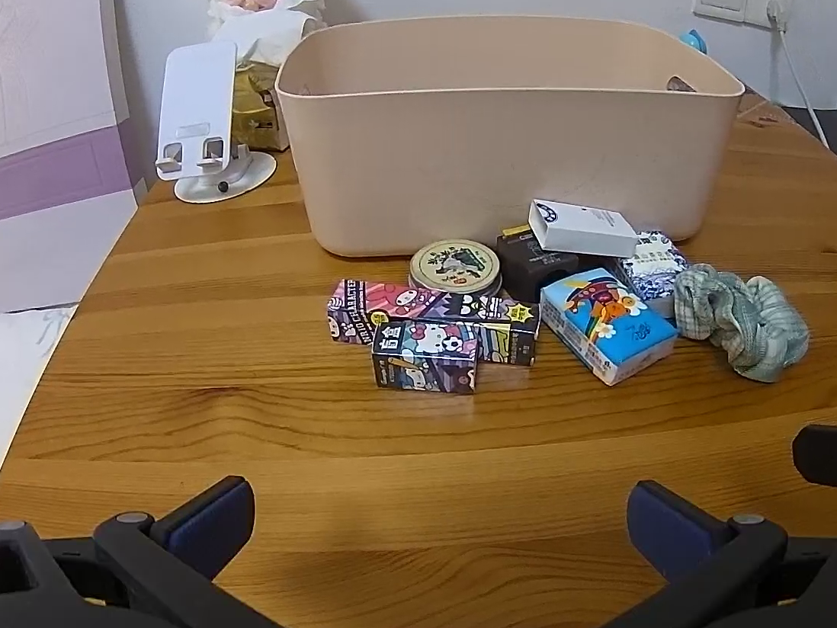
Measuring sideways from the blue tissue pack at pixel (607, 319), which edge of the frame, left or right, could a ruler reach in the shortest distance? right
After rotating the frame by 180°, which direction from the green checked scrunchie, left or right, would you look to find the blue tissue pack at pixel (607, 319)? right
